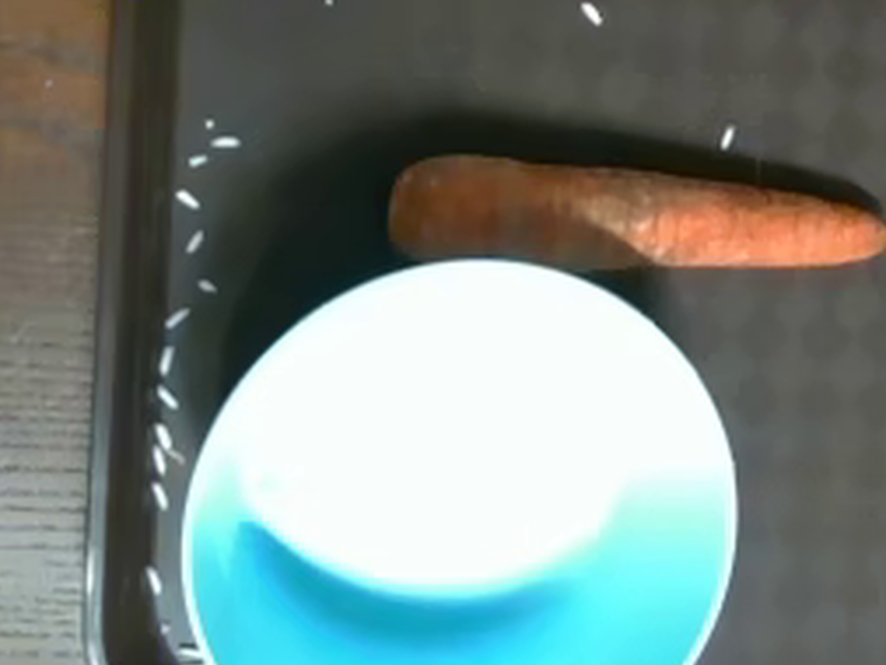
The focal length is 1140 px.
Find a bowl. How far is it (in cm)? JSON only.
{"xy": [457, 533], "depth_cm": 28.4}
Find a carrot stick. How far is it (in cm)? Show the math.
Location: (481, 204)
Opposite edges: (641, 263), (648, 172)
Size in pixels = √((648 − 641)² + (263 − 172)²) = 91 px
Actual size ≈ 2.3 cm
Depth = focal length × actual size / size in pixels = 1140 × 2.3 / 91 = 28.8 cm
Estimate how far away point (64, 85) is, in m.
0.263
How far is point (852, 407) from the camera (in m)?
0.302
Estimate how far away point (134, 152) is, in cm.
26.5
